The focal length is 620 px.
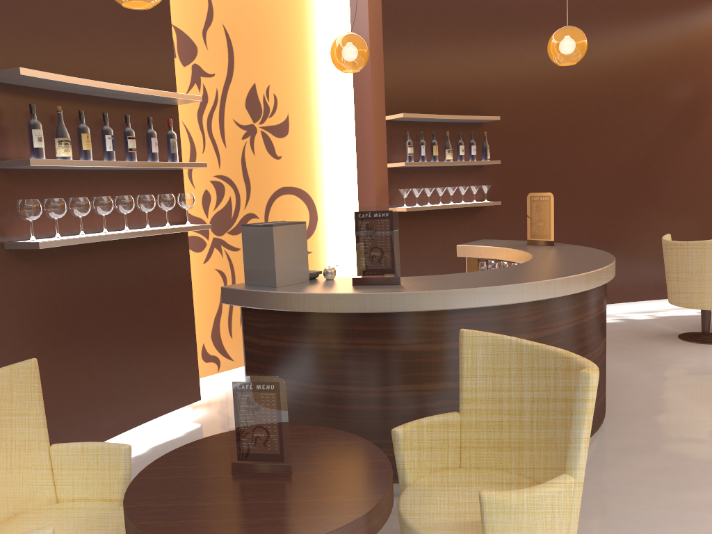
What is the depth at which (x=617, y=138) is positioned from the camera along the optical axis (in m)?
7.17

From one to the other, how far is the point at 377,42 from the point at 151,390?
374 centimetres

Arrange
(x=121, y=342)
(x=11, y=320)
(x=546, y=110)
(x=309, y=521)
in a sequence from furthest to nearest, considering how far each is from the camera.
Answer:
1. (x=546, y=110)
2. (x=121, y=342)
3. (x=11, y=320)
4. (x=309, y=521)

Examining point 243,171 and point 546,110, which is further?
point 546,110

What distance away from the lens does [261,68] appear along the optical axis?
18.8 ft

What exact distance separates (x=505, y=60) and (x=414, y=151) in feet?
5.09

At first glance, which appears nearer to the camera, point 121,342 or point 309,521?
point 309,521

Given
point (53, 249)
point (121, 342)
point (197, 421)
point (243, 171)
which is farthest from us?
point (243, 171)

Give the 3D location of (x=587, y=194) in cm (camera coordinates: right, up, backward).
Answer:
(269, 84, -715)

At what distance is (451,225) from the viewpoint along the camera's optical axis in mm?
6456

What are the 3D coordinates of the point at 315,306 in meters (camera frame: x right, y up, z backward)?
(-0.20, -0.20, -3.10)

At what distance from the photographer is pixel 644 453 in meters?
3.61

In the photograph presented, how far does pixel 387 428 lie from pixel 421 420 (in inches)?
27.9

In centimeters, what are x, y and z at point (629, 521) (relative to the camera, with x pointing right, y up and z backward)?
(129, -120, -291)

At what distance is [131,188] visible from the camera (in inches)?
158

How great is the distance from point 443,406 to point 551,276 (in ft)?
2.95

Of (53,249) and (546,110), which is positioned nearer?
(53,249)

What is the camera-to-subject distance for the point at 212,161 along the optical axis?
5426mm

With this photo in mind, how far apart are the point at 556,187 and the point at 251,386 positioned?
5.77 meters

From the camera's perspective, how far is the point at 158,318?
424 cm

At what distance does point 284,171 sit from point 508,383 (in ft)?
13.2

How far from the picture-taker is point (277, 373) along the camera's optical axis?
3.32 meters

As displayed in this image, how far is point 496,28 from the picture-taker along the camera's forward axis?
650cm
